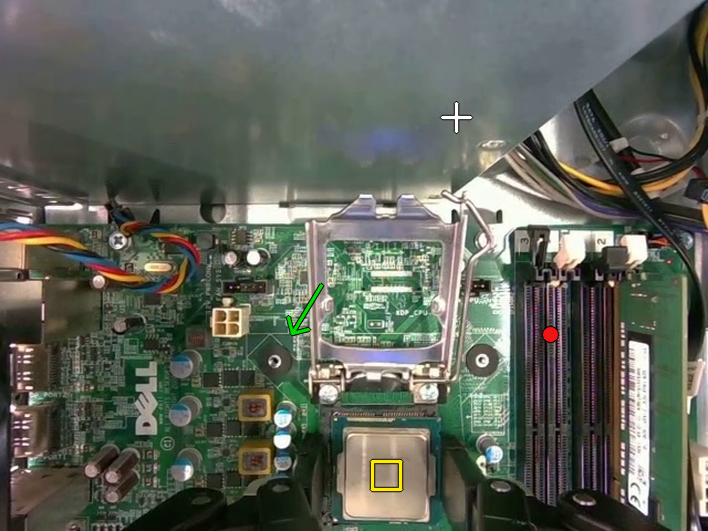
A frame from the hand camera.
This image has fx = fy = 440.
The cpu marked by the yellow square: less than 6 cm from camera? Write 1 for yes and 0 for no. 0
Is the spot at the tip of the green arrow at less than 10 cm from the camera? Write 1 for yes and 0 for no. 0
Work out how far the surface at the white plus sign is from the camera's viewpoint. 7.6 cm.
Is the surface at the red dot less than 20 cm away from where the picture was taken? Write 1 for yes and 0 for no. 1
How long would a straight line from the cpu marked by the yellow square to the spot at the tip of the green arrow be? 5.9 cm.
